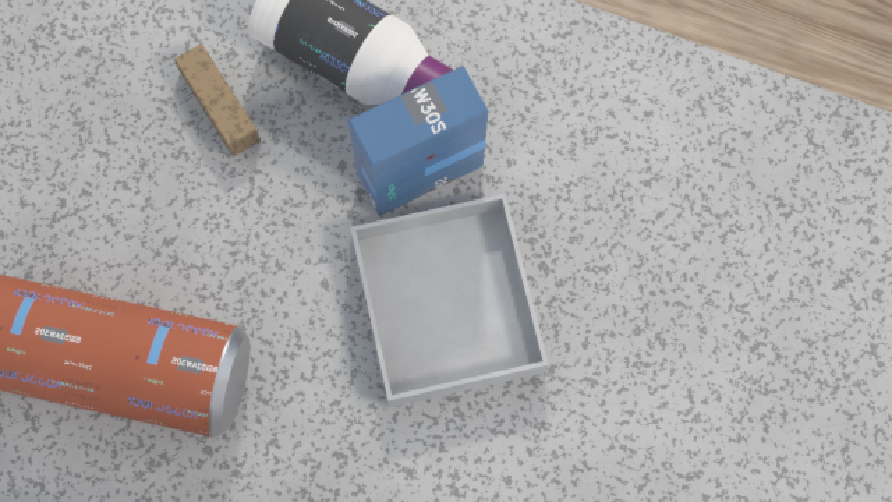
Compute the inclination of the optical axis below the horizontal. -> 74 degrees
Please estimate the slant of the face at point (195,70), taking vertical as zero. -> 90 degrees
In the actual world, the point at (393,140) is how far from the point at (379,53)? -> 66 millimetres
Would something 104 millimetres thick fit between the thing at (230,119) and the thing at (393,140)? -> No
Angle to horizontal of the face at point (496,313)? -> 0 degrees
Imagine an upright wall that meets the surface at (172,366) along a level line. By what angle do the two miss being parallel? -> 85 degrees
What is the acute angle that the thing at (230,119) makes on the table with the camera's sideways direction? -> 58 degrees
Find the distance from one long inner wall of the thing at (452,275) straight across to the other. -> 73 millimetres
